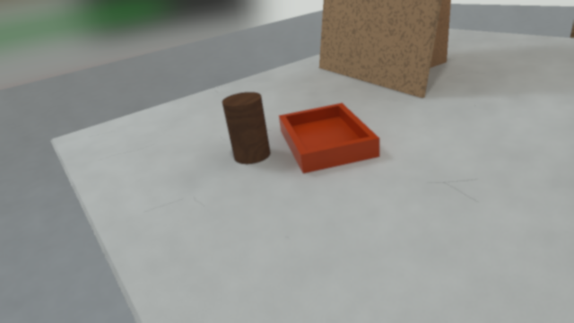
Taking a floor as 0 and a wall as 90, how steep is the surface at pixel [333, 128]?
0 deg.
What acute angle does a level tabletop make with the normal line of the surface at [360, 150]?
0 deg.
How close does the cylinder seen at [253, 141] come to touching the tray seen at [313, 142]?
1.5 cm.
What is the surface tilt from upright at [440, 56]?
0 deg.
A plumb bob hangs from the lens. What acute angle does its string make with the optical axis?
62 deg.
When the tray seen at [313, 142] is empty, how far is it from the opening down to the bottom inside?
1.0 cm.
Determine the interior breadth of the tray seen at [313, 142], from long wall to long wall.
4.5 cm.
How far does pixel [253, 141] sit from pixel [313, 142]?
4.6 cm.
